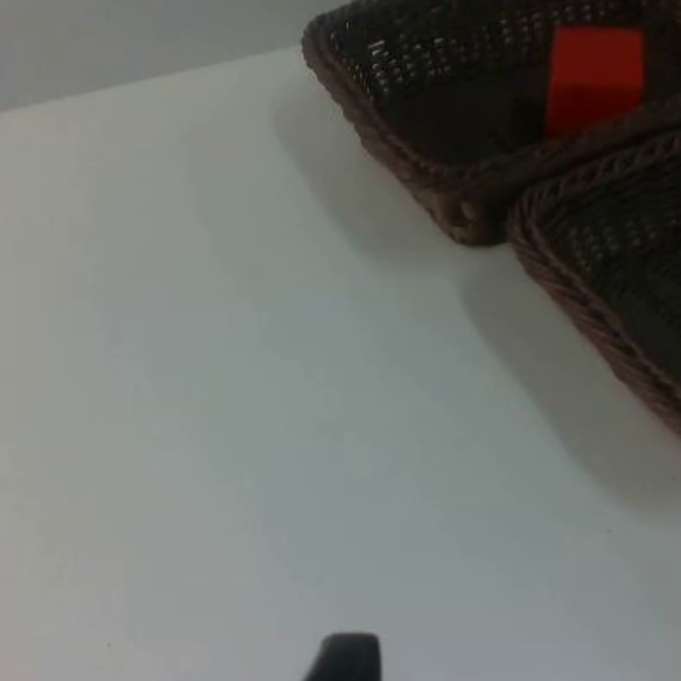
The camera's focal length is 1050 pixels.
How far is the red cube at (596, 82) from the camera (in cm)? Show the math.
Physical span ≈ 5.0 cm
Opposite edges: (550, 82), (643, 82)
Span in pixels = 643 - 550 = 93 px
Distance = focal length · physical span / span in pixels = 1050 · 5.0 / 93 = 56.5 cm
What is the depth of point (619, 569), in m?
0.46
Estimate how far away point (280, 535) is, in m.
0.48
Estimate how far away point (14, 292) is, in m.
0.60
